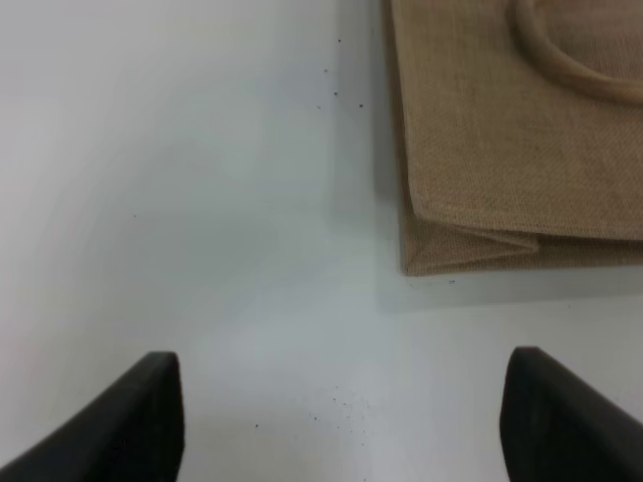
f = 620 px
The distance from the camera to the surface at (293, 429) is 31.2 centimeters.
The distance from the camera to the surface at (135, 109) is 42.6 centimeters.
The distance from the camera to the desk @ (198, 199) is 38.6 centimeters.
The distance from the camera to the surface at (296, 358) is 33.1 centimeters.
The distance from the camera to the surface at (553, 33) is 40.9 centimeters.
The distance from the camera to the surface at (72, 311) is 34.8 centimeters.
